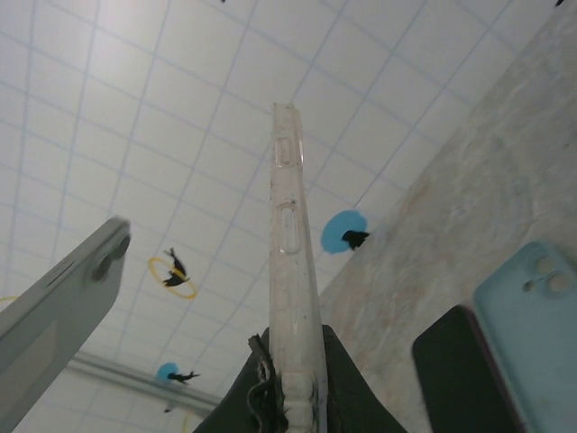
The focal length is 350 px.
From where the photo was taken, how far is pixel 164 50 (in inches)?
16.78

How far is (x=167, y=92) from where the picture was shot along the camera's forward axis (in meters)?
0.45

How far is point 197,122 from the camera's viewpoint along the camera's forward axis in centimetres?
47.3

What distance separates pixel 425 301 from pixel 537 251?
12.1 centimetres

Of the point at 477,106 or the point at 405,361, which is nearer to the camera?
the point at 405,361

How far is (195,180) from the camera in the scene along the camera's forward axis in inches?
20.56

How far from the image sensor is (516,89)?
14.13 inches

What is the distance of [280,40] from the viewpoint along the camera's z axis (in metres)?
0.41

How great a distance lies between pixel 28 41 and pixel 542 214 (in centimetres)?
58.2

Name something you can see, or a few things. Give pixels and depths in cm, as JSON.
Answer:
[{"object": "phone", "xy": [53, 311], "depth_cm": 14.5}, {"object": "case", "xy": [527, 329], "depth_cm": 23.7}]

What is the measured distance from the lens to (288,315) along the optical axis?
0.08m

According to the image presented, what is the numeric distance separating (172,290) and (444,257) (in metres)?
0.49

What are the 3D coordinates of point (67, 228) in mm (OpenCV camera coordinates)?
(-376, 19, 585)

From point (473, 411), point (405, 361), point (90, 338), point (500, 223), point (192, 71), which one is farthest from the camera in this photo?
point (90, 338)

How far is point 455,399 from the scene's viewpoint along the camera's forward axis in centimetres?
25.6

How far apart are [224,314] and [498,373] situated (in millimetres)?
523

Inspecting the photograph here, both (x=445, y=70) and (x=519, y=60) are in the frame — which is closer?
(x=519, y=60)

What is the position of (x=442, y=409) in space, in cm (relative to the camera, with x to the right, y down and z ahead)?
(11.3, 14.5, 26.3)
